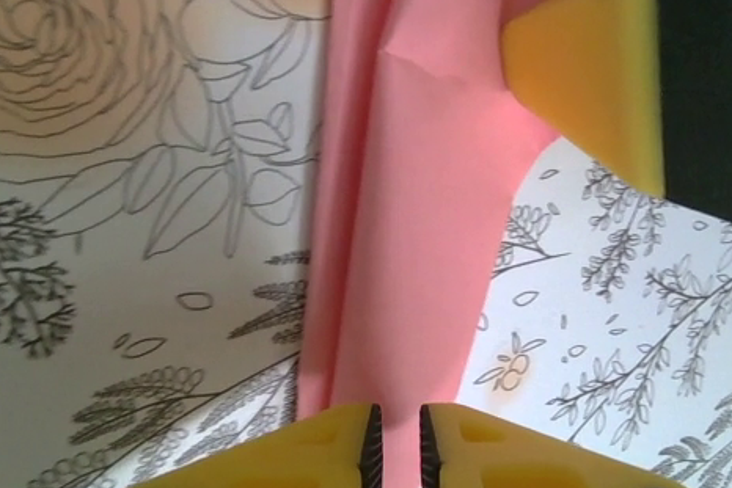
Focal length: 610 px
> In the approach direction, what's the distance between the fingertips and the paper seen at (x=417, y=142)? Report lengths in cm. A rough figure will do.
3 cm
